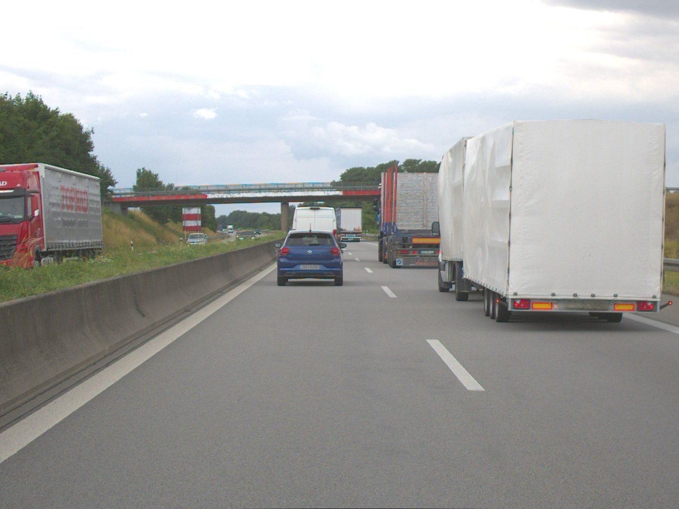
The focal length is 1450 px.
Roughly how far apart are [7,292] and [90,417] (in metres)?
3.91

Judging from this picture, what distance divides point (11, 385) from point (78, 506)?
421 cm

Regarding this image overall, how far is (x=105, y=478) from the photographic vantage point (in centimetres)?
884

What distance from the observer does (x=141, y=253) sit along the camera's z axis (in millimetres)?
26471

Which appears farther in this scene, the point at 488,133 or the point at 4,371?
the point at 488,133

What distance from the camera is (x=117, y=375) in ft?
47.8

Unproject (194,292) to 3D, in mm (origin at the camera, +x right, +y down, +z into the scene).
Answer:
(-2655, 688, 26653)

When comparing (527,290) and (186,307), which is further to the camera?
(186,307)

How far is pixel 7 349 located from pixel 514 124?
446 inches

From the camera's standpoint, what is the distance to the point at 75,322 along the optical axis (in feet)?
50.4

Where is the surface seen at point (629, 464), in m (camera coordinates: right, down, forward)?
(1.85, 1.33, 9.26)

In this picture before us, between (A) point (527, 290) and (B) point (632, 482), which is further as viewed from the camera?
(A) point (527, 290)

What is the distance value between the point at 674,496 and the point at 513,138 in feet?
46.2

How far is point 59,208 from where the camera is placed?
50.4 m

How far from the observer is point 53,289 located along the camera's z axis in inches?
606

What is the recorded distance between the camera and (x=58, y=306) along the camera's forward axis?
14.7 metres

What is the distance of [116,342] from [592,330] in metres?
7.28

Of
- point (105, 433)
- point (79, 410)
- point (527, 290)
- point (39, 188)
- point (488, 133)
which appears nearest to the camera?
point (105, 433)

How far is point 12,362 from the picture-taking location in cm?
1231

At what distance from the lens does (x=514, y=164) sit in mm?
21936

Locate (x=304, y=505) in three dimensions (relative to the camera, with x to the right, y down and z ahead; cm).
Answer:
(-19, 135, 786)

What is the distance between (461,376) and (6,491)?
7022mm

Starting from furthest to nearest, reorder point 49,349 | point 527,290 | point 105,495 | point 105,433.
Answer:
point 527,290
point 49,349
point 105,433
point 105,495
